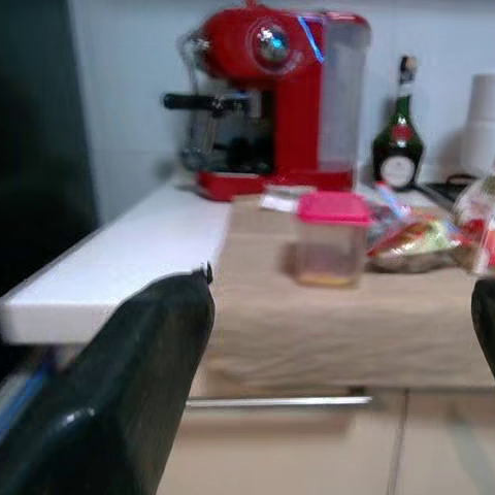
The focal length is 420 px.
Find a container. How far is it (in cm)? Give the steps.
Position in the image: (334, 219)
Edges: (299, 238), (364, 239)
Apparent span = √((364 − 299)² + (239 − 238)²) = 65 px
True span ≈ 5.5 cm
Distance from the camera = focal length × true span ÷ apparent span = 420 × 5.5 ÷ 65 = 35.5 cm
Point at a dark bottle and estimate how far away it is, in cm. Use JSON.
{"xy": [396, 144], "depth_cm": 75.6}
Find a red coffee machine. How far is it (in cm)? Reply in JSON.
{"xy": [291, 64], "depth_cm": 60.5}
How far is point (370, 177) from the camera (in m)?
0.844
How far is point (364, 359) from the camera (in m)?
0.351
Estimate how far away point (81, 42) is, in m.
0.748
